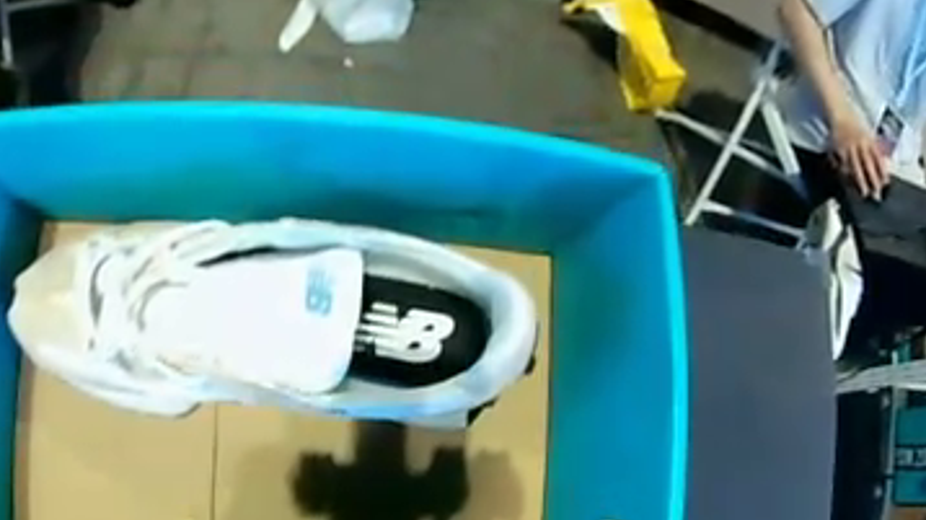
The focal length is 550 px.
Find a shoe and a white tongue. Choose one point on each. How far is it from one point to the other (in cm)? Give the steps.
Shoe: pixel (151, 306), depth: about 23.6 cm
White tongue: pixel (267, 319), depth: about 23.4 cm
Offset across the image: about 5.9 cm
Depth offset = 23.6 - 23.4 = 0.2 cm
Total distance = sqrt(offset across the image^2 + depth offset^2) = sqrt(5.9^2 + 0.2^2) = 5.9 cm
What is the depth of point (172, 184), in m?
0.268
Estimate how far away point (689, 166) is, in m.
1.330
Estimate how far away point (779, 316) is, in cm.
39.9
